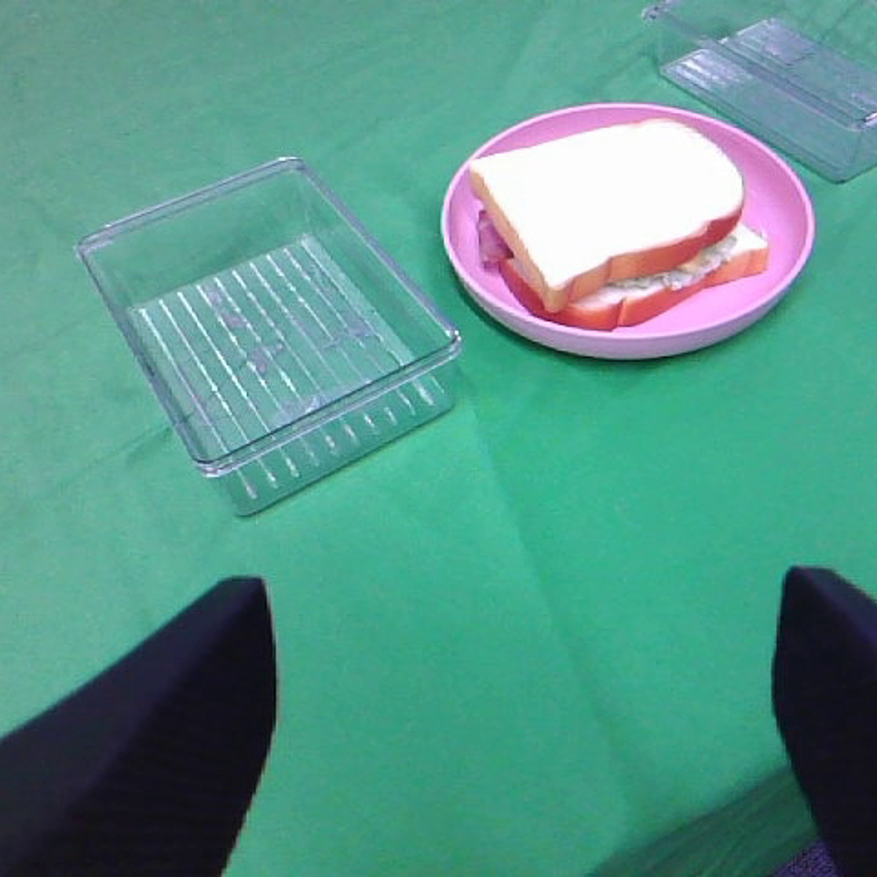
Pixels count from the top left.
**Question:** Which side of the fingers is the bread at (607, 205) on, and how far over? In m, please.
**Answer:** 0.053 to the right

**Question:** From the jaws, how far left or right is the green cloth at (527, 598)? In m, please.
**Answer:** 0.006 to the right

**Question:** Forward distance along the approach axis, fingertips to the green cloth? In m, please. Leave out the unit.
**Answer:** 0.234

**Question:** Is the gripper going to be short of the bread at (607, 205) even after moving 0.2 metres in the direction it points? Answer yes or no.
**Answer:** Yes

